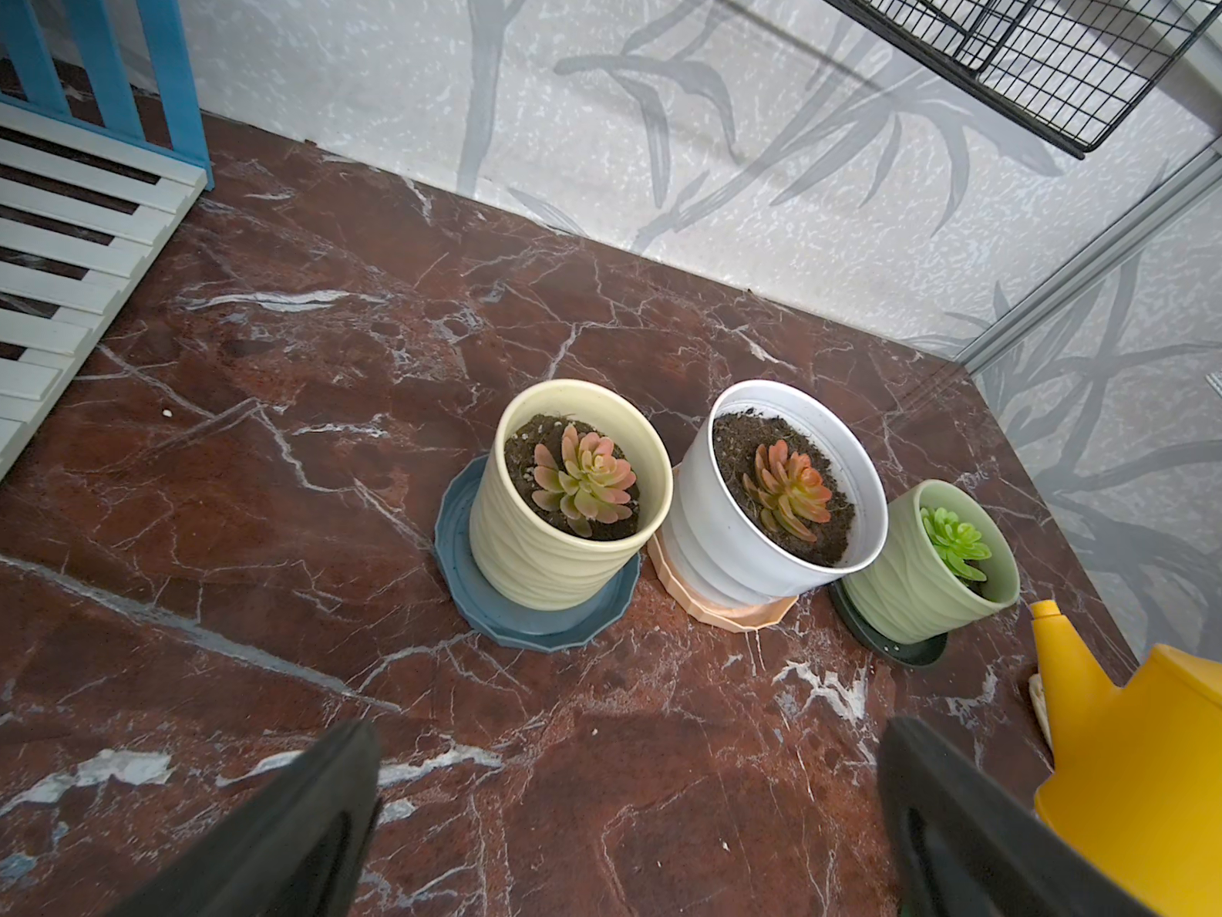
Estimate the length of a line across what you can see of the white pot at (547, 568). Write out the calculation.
Physical size ≈ 12.9 cm
Opposite edges: (539, 609), (606, 390)
Size in the image = √((606 - 539)² + (609 - 390)²) = 229 px
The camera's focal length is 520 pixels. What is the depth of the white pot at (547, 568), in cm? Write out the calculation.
Distance from the camera = focal length · physical size / size in the image = 520 · 12.9 / 229 = 29.3 cm
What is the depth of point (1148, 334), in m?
0.673
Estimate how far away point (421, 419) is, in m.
0.370
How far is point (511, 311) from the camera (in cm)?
46.6
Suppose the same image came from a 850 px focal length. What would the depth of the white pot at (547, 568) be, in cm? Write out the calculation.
Distance from the camera = focal length · physical size / size in the image = 850 · 12.9 / 229 = 47.9 cm
